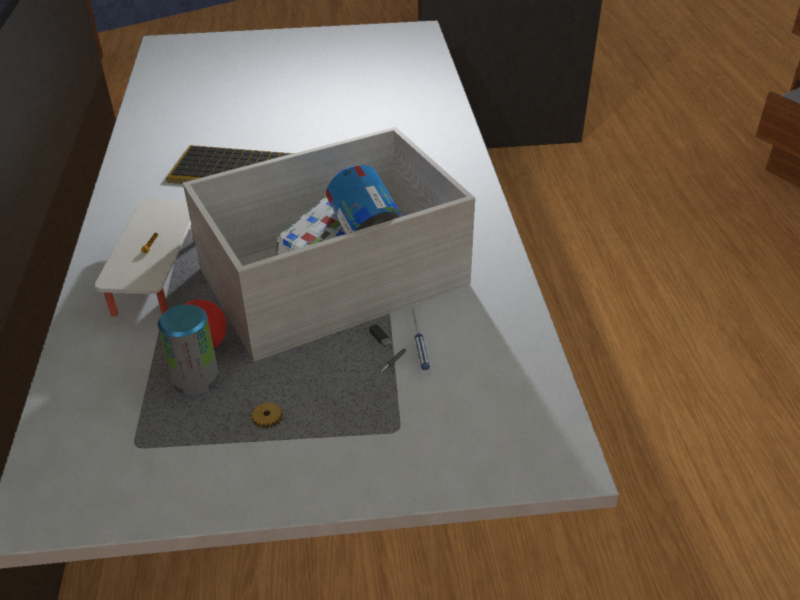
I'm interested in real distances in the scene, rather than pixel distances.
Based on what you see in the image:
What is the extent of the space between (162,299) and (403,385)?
40.6 cm

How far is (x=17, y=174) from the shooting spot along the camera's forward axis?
156.6 centimetres

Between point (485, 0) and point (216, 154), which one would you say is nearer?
point (216, 154)

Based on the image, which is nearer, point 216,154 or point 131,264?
point 131,264

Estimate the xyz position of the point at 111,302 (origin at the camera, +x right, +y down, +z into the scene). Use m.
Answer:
(-0.453, 0.004, 1.305)

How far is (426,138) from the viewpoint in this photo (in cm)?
175.9

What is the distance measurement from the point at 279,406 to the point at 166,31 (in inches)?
120.97

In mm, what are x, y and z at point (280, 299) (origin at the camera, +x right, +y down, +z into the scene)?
(-172, -1, 1196)

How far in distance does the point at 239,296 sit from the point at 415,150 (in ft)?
1.330

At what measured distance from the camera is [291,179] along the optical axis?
1.392 meters

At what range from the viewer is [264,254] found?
1.441m

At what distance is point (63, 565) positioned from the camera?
1.649 metres

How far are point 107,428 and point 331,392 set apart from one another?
1.020 feet

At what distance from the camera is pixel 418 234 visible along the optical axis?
1254 millimetres

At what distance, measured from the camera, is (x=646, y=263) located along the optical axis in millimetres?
2402

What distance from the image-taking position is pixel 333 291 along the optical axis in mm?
1237

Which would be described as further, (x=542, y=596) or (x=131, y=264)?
(x=542, y=596)
